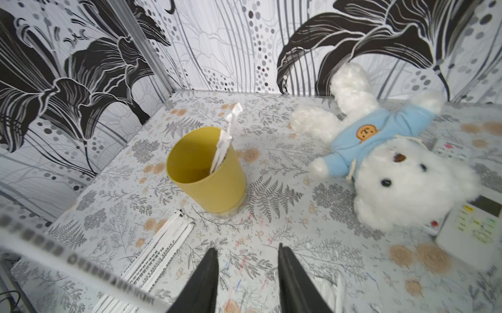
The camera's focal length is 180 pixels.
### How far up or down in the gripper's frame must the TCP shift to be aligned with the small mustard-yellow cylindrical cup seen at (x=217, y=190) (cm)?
down: 8.6 cm

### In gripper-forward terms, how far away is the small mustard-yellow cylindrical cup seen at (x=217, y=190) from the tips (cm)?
around 16.9 cm

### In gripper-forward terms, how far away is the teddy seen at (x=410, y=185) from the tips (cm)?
around 13.9 cm

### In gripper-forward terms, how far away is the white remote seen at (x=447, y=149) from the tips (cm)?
around 23.9 cm

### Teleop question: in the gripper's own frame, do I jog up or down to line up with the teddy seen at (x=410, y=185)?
down

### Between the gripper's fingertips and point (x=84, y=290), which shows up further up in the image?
the gripper's fingertips

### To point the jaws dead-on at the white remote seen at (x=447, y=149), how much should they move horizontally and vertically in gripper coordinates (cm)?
right: 36.8 cm and down: 4.7 cm

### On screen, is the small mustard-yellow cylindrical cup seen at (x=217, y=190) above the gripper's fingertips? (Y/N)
Y

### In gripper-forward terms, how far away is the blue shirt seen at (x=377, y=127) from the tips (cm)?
around 23.1 cm

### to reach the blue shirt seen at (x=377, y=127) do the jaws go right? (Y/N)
Y

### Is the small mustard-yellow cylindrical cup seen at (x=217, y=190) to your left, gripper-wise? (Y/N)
Y

